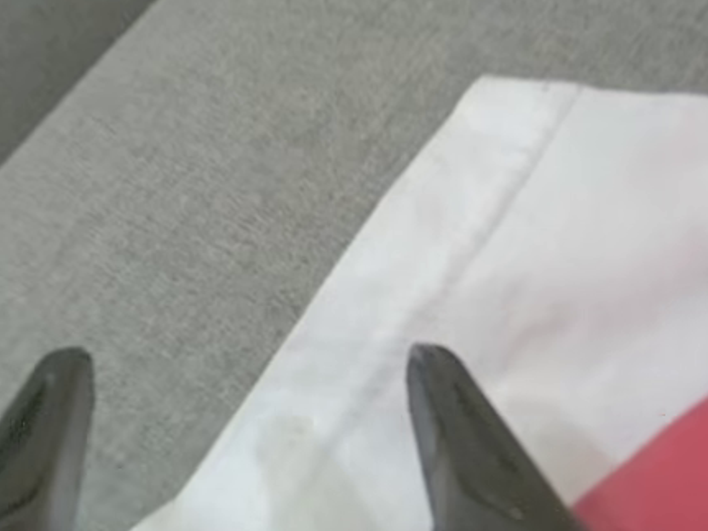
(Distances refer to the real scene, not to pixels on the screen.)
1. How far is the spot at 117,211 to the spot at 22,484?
98 millimeters
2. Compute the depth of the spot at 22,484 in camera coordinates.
78 millimeters
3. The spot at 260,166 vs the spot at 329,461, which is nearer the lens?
the spot at 329,461
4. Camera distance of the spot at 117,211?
168 millimeters
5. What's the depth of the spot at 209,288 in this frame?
154 millimeters
